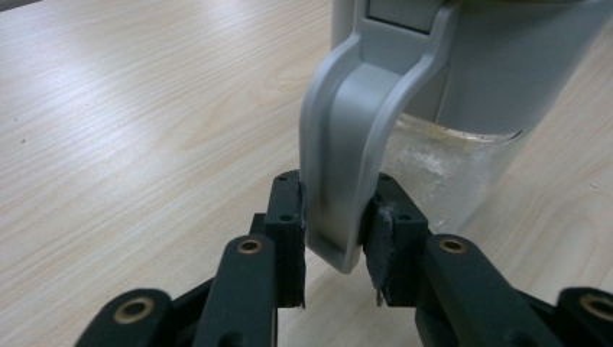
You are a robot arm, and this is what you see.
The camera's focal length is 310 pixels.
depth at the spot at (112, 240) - 151 mm
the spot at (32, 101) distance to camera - 231 mm
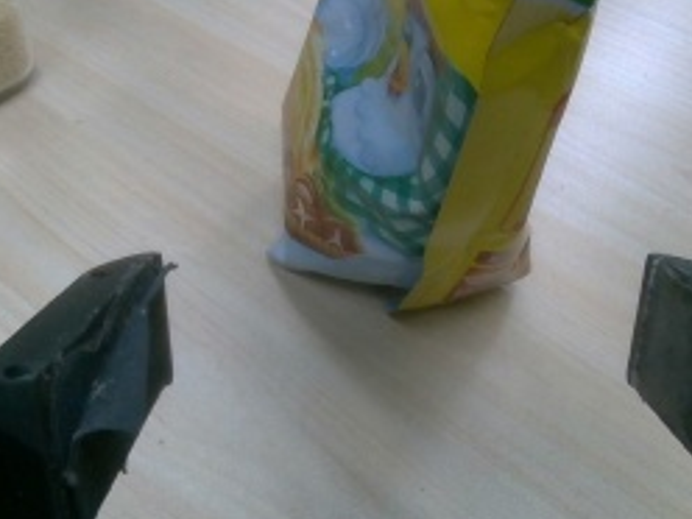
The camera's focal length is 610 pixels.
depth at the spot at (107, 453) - 74 mm
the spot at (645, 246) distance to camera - 210 mm
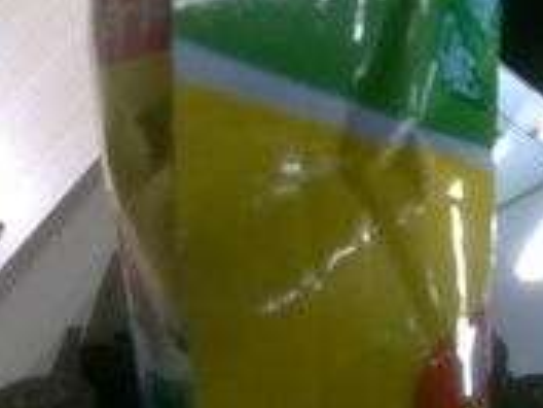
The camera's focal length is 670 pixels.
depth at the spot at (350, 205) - 61 mm
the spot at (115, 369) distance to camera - 79 mm
